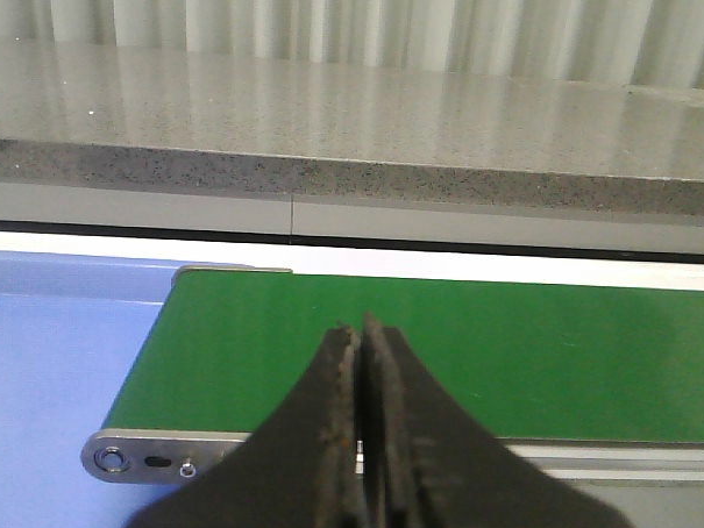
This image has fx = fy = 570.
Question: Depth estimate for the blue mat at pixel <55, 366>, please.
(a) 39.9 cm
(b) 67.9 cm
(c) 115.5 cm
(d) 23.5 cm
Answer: (a)

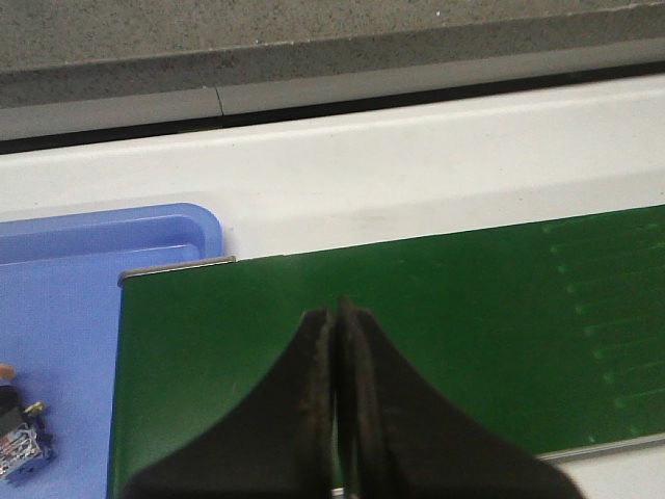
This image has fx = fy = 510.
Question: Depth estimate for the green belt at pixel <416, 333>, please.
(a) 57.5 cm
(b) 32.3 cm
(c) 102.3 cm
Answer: (b)

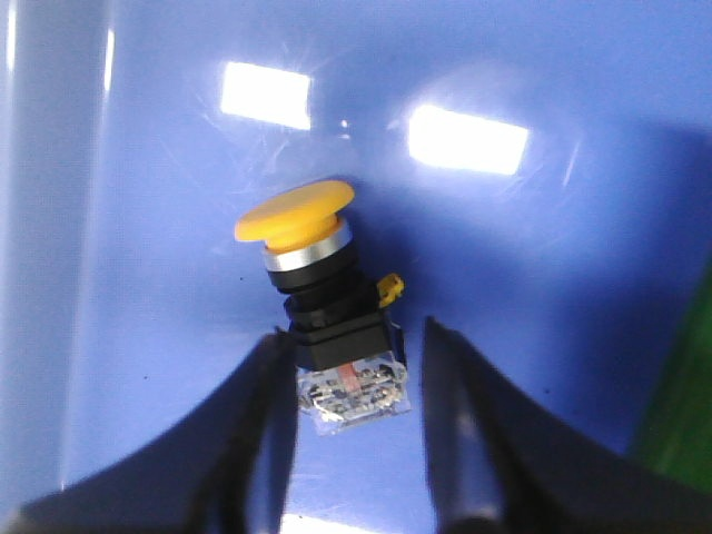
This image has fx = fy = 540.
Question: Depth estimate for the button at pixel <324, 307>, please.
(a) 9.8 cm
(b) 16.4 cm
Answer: (b)

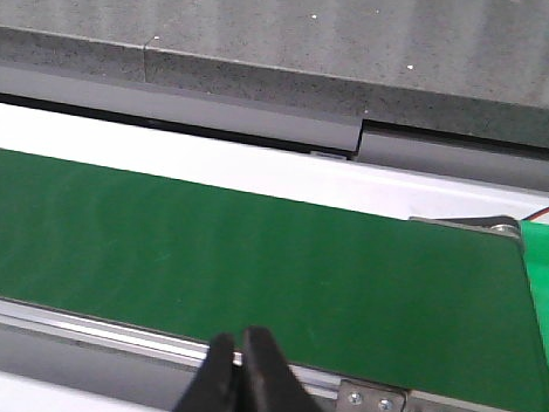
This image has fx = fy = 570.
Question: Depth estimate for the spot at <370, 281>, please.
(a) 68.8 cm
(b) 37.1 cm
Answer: (b)

